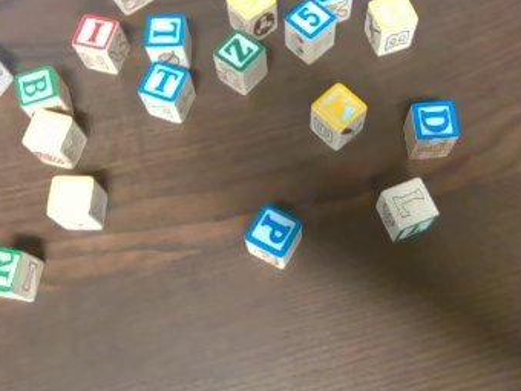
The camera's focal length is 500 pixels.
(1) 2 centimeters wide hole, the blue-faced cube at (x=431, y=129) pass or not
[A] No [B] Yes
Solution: [A]
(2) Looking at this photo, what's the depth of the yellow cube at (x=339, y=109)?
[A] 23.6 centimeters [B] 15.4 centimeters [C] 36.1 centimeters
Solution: [C]
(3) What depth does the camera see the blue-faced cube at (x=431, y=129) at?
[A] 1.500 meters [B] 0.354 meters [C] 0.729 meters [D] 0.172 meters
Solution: [B]
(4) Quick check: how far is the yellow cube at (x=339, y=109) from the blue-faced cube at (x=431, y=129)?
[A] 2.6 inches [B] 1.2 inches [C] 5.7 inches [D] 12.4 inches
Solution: [A]
